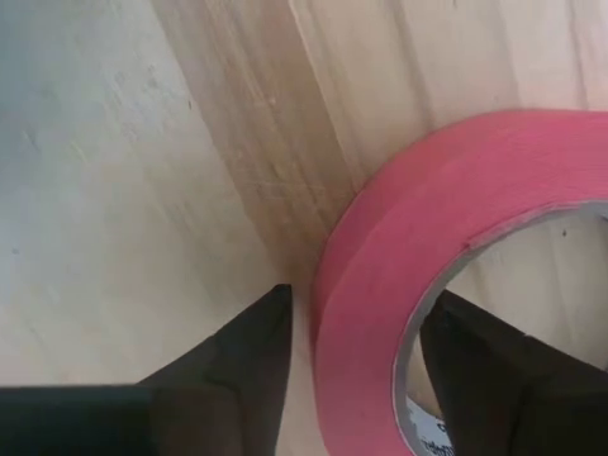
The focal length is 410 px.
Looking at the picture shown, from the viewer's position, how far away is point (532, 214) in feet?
0.25

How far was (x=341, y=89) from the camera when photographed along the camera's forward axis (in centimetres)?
9.5

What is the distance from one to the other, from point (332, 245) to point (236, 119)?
0.121ft

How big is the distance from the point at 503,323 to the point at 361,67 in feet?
0.21

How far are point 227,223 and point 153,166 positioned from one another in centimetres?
2.2

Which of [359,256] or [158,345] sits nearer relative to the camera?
[359,256]

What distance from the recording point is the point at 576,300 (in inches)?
4.50

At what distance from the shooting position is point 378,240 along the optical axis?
0.08 meters

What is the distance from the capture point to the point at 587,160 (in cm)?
7.5

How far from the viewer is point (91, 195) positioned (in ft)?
0.33

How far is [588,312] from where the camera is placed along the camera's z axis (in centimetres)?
11.5

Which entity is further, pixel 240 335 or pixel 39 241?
pixel 39 241

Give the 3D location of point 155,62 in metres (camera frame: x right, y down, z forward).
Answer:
(-0.033, -0.037, 0.092)

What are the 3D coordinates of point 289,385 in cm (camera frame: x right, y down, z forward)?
(-0.4, 4.5, 11.8)

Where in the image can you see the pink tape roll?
(514, 241)

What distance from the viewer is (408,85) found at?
9.6 cm

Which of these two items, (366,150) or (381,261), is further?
(366,150)

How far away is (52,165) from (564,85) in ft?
0.41
